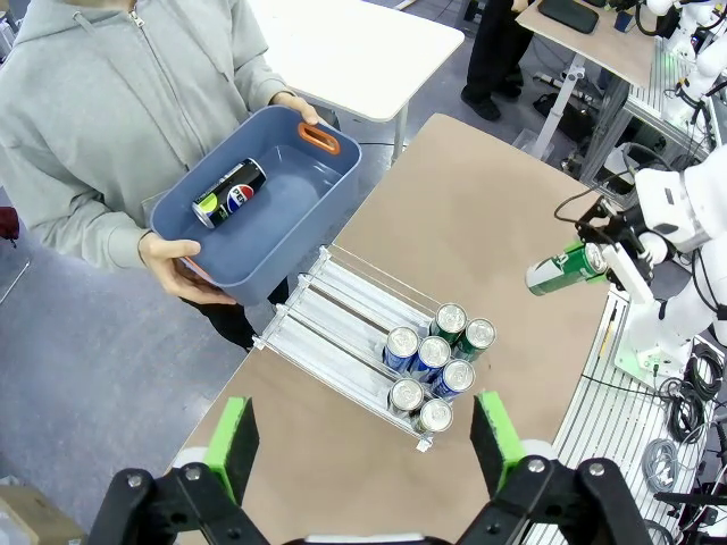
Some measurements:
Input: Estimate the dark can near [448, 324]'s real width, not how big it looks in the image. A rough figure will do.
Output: Maybe 2 inches.
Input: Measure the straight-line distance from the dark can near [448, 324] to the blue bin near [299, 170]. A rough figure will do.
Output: Approximately 14 inches.
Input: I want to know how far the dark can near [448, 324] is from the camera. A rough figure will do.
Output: I'd say 26 inches.
